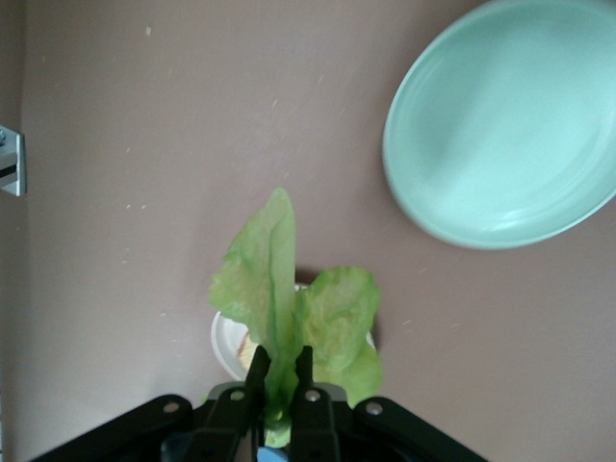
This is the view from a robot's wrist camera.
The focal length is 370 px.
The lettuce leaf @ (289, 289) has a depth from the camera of fourteen centimetres.
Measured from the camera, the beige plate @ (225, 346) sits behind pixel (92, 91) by twelve centimetres.
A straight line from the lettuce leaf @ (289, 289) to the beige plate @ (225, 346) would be thirty-seven centimetres long.
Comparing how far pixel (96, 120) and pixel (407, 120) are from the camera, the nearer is pixel (407, 120).
